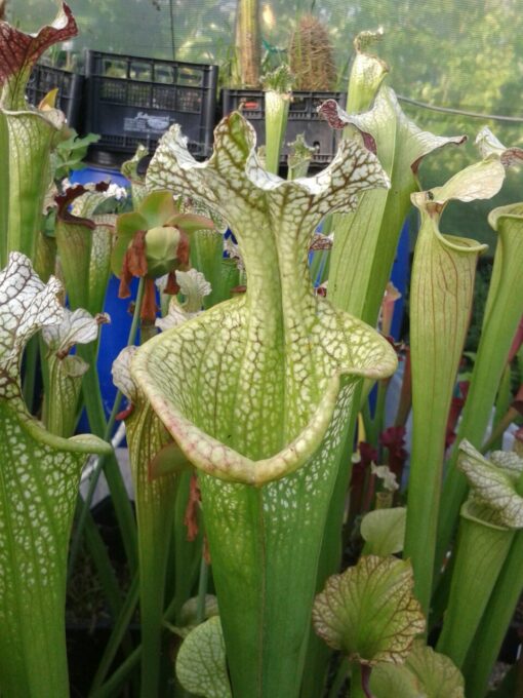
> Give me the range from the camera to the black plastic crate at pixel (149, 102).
I'd say 2.89 meters.
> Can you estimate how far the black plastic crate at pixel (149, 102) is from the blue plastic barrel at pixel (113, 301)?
Close to 0.68 meters.
